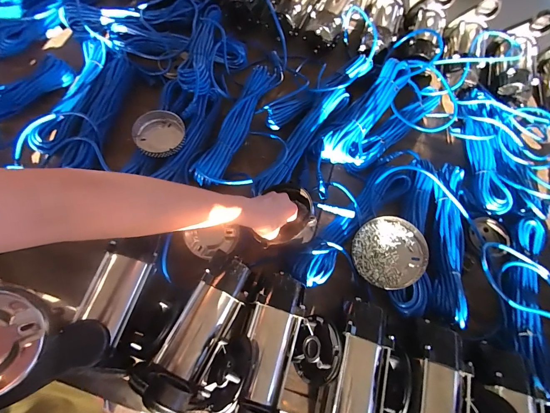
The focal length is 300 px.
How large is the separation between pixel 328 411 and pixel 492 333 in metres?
0.364

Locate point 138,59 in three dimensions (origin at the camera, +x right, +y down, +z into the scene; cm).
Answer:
(-34.9, -37.7, 76.5)

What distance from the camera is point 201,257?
59.5 centimetres

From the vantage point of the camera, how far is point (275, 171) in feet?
2.108

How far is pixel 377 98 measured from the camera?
725 mm

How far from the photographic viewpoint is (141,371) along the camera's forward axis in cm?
43.0

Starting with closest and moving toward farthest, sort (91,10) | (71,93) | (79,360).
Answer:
1. (79,360)
2. (71,93)
3. (91,10)

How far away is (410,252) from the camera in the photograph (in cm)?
59.2

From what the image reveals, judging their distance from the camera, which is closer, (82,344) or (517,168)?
(82,344)

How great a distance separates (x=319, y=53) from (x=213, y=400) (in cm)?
89.0

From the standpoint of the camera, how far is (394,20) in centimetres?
93.7

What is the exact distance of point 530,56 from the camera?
0.903 m

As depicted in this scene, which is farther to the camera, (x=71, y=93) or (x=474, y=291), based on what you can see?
(x=71, y=93)

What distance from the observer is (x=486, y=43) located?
91.3cm

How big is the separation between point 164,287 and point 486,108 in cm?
91.3

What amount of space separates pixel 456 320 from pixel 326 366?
11.08 inches

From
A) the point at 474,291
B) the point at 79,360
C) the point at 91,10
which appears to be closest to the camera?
the point at 79,360

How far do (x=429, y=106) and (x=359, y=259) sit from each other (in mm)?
485

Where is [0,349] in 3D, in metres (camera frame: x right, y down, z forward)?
(-0.271, 0.141, 0.295)

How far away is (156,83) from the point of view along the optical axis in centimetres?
77.0

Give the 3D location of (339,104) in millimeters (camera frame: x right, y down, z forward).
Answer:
(160, -251, 737)

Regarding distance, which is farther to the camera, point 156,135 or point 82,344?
point 156,135

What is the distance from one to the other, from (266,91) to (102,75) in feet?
1.362
